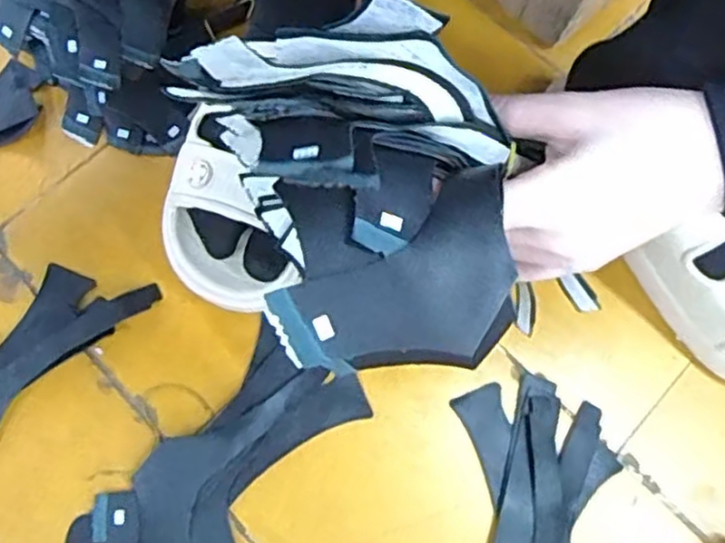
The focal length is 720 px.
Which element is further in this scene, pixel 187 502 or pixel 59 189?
pixel 59 189

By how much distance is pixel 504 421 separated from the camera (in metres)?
0.49

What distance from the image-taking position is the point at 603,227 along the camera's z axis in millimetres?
291

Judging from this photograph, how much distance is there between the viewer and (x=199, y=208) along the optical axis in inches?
18.05

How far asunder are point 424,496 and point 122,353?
21.6cm

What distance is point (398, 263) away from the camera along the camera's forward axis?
25.5cm

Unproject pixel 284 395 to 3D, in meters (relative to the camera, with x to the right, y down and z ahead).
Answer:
(-0.052, 0.079, 0.473)

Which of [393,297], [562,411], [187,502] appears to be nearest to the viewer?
[393,297]

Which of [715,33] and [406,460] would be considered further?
[406,460]

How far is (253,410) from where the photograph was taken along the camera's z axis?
46.9 centimetres

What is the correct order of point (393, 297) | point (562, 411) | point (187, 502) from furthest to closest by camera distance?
point (562, 411) → point (187, 502) → point (393, 297)

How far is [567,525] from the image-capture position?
0.48 m

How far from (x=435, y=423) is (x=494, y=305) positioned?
249 millimetres

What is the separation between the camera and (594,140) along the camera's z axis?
279 millimetres

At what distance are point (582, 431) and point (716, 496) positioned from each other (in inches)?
3.47

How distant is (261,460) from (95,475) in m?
0.10

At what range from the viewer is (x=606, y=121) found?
11.04 inches

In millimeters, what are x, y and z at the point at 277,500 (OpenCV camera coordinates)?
(-55, 141, 461)

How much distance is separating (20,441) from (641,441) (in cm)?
40.0

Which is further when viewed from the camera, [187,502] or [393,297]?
[187,502]

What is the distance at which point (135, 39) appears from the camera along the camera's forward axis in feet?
1.57

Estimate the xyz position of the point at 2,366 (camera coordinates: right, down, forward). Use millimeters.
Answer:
(-232, 61, 452)

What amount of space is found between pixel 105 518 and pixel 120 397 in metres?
0.07
